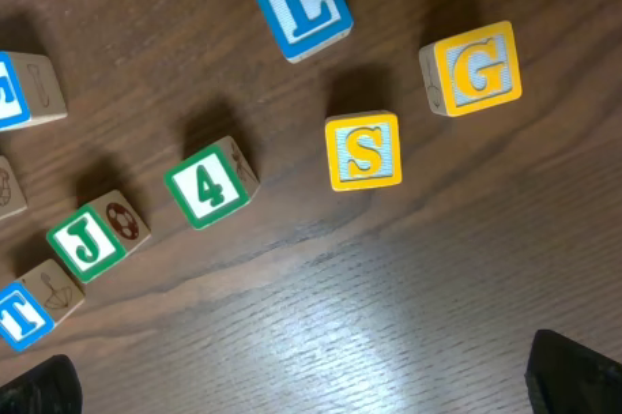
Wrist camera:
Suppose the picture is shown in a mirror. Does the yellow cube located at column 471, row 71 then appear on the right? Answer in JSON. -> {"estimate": "no"}
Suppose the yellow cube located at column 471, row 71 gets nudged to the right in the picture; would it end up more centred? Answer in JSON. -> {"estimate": "no"}
